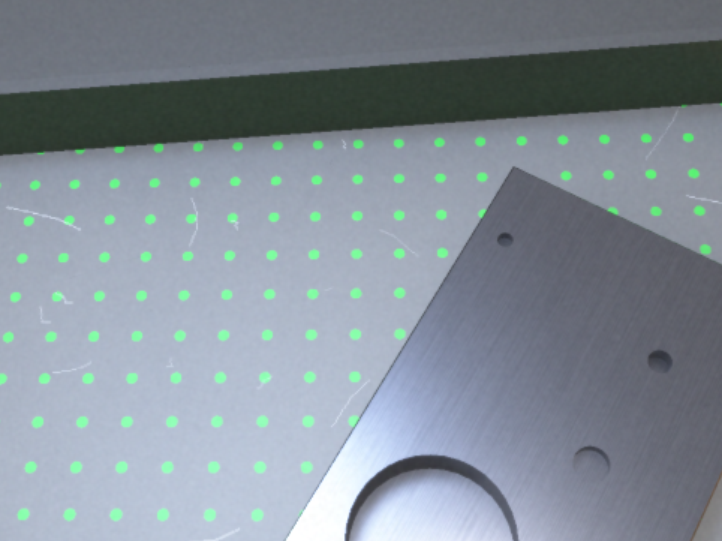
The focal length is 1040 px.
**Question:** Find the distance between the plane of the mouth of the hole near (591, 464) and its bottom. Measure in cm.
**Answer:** 0.4 cm.

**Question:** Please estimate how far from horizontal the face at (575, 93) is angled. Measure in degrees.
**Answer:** 90 deg.

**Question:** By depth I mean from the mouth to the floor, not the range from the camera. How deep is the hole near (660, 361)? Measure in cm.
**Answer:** 0.5 cm.

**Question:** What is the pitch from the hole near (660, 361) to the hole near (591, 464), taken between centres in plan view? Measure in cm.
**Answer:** 3.1 cm.

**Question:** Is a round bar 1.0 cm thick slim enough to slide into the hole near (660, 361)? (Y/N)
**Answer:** N.

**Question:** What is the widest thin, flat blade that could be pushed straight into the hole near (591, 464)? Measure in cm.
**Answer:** 0.9 cm.

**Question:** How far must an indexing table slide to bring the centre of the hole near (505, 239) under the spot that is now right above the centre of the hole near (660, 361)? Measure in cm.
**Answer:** 4.9 cm.

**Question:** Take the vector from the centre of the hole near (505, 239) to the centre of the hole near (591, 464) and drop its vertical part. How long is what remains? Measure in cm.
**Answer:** 6.1 cm.

